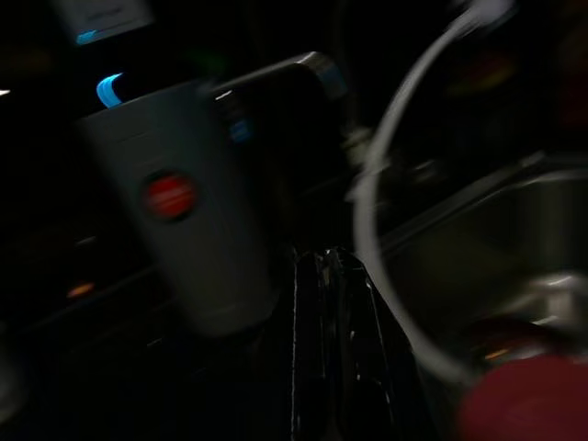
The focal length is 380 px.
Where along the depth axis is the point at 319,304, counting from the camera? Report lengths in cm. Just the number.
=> 7.9
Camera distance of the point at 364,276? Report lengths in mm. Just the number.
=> 85
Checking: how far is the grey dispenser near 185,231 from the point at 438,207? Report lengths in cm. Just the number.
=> 34.2
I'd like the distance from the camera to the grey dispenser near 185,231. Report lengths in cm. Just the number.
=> 34.6
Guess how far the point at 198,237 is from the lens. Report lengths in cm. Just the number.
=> 34.7
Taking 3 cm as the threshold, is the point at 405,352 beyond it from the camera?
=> Yes.
